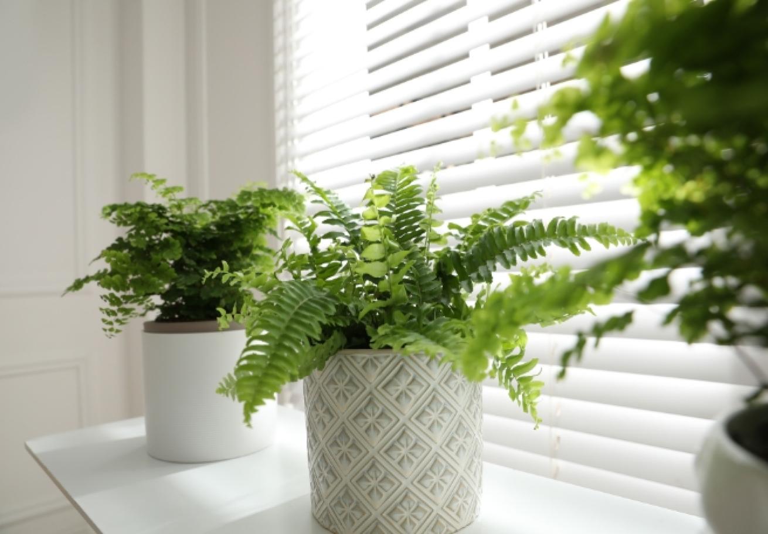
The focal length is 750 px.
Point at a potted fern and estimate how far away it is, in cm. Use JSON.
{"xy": [187, 309], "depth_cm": 80.7}
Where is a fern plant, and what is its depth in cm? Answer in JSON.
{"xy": [403, 289], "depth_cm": 58.1}
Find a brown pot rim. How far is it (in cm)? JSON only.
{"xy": [188, 326], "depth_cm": 78.3}
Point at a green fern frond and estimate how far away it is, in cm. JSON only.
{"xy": [524, 246], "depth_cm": 58.2}
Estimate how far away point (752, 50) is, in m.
0.363
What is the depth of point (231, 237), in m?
0.809
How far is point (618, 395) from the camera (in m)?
0.747
